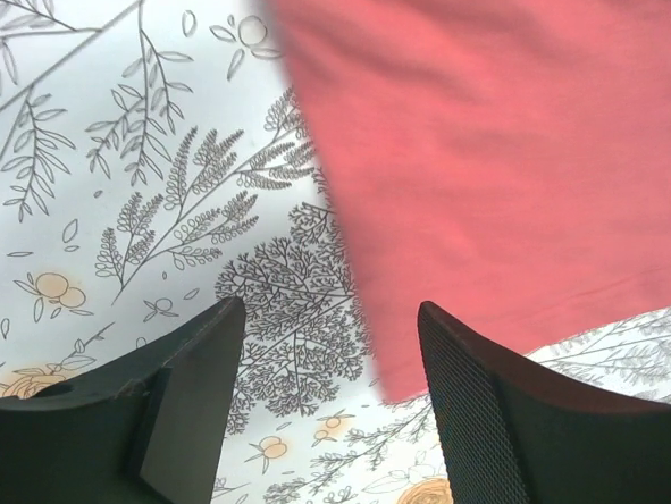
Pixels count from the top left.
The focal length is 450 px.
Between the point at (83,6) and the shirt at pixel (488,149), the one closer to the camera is the point at (83,6).
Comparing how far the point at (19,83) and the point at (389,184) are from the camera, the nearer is the point at (19,83).
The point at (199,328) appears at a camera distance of 11 centimeters.
